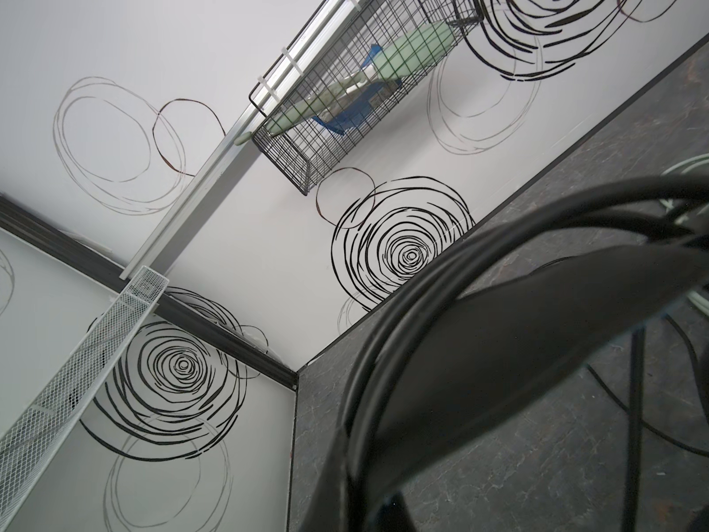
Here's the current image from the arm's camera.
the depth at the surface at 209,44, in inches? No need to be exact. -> 18
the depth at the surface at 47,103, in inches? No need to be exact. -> 18
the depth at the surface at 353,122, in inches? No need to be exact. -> 16
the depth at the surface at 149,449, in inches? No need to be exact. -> 19
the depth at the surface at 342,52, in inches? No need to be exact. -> 17
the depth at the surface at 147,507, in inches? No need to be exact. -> 17
